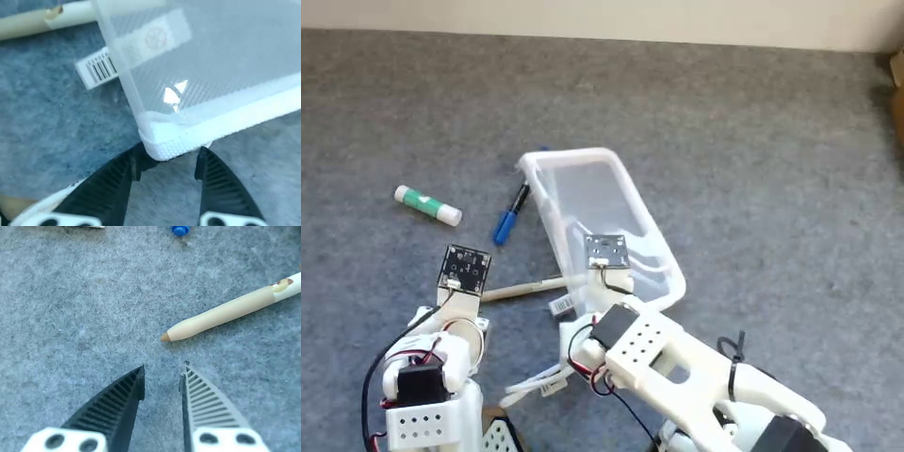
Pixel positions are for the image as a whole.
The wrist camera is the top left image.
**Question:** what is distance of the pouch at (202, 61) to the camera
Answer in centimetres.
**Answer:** I'd say 11.5 cm.

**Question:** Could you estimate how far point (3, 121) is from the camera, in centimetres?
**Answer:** Close to 14.8 cm.

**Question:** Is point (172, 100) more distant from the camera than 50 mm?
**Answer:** Yes.

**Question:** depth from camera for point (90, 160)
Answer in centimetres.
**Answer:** The camera is 14.4 cm from point (90, 160).

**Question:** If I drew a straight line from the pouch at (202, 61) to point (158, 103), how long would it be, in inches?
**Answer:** Close to 1.4 in.

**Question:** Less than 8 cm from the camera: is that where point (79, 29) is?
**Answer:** No.

